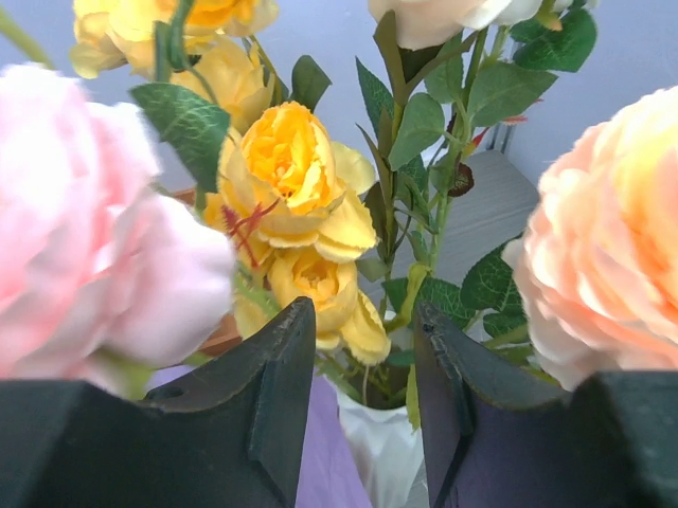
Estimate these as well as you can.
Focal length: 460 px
**Question:** Depth-wise, how much farther is point (x=324, y=28) than point (x=675, y=311)?
**Answer:** 0.481m.

**Question:** How much farther away does point (x=120, y=73) sit than point (x=638, y=198)?
**Answer:** 0.434m.

**Question:** What's the depth of point (x=64, y=31) in this frame?
**Answer:** 0.471m.

**Question:** Which is closest to the camera between point (x=484, y=179) and point (x=578, y=78)?
**Answer:** Point (x=578, y=78).

